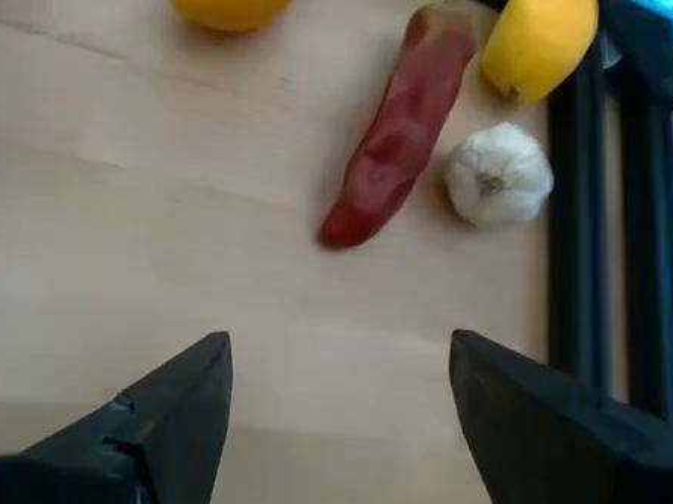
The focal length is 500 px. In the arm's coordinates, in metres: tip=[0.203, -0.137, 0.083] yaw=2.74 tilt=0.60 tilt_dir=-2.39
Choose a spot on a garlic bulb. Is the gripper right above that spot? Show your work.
Garlic bulb: pixel (499, 179)
Where the gripper would land: (252, 359)
Gap right in the picture ≈ 0.111 m
Gap up in the picture ≈ 0.083 m
Picture right, in the arm's axes = (cos(yaw), sin(yaw)) = (cos(2.74), sin(2.74)) = (-0.920, 0.391)
Picture up, in the arm's axes = (-sin(yaw), cos(yaw)) = (-0.391, -0.920)
Move = gap right × picture right + gap up × picture up = 0.111 × (-0.920, 0.391) + 0.083 × (-0.391, -0.920) = (-0.135, -0.033) m
Goal = tip + move = (0.203, -0.137) + (-0.135, -0.033) = (0.068, -0.170) m
Length of the move = √((-0.135)² + (-0.033)²) = 0.139 m
Lined up (within 0.02 m)? 0.139 ≥ 0.02, so no
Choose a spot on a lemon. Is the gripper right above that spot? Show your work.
Lemon: pixel (539, 43)
Where the gripper would land: (252, 359)
Gap right in the picture ≈ 0.139 m
Gap up in the picture ≈ 0.157 m
Picture right, in the arm's axes = (cos(yaw), sin(yaw)) = (cos(2.74), sin(2.74)) = (-0.920, 0.391)
Picture up, in the arm's axes = (-sin(yaw), cos(yaw)) = (-0.391, -0.920)
Move = gap right × picture right + gap up × picture up = 0.139 × (-0.920, 0.391) + 0.157 × (-0.391, -0.920) = (-0.189, -0.090) m
Goal = tip + move = (0.203, -0.137) + (-0.189, -0.090) = (0.014, -0.227) m
Length of the move = √((-0.189)² + (-0.090)²) = 0.209 m
Lined up (within 0.02 m)? 0.209 ≥ 0.02, so no
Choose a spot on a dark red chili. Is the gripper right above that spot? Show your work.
Dark red chili: pixel (395, 136)
Where the gripper would land: (252, 359)
Gap right in the picture ≈ 0.059 m
Gap up in the picture ≈ 0.098 m
Picture right, in the arm's axes = (cos(yaw), sin(yaw)) = (cos(2.74), sin(2.74)) = (-0.920, 0.391)
Picture up, in the arm's axes = (-sin(yaw), cos(yaw)) = (-0.391, -0.920)
Move = gap right × picture right + gap up × picture up = 0.059 × (-0.920, 0.391) + 0.098 × (-0.391, -0.920) = (-0.093, -0.067) m
Goal = tip + move = (0.203, -0.137) + (-0.093, -0.067) = (0.110, -0.204) m
Length of the move = √((-0.093)² + (-0.067)²) = 0.115 m
Lined up (within 0.02 m)? 0.115 ≥ 0.02, so no
